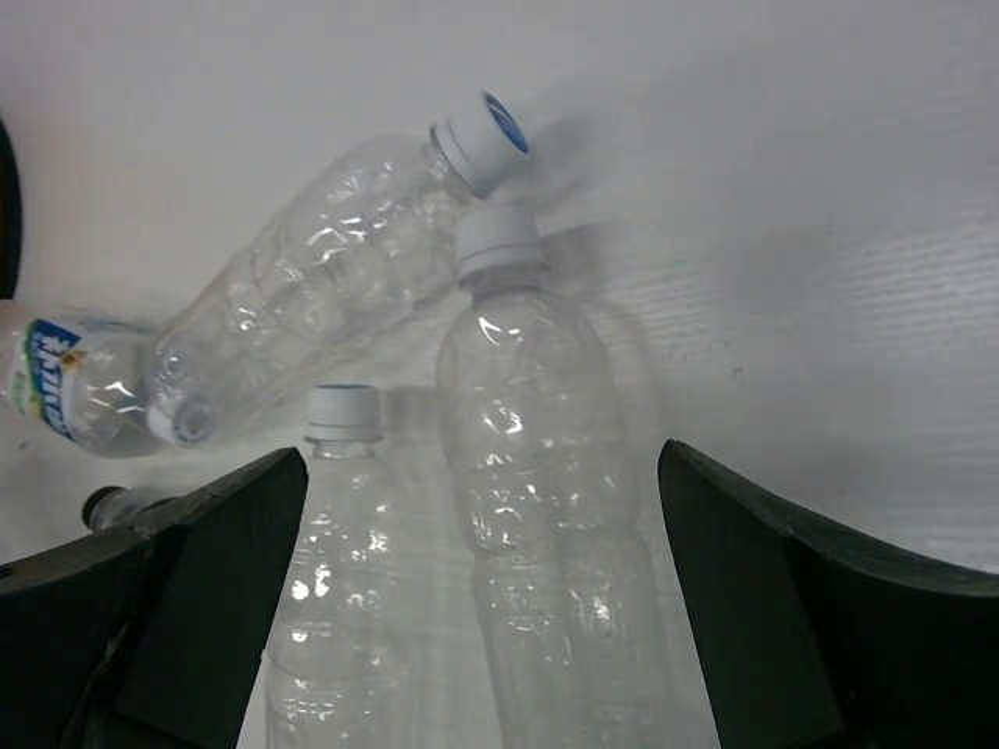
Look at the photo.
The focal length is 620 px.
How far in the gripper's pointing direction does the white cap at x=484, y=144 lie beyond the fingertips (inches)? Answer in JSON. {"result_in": 4.6}
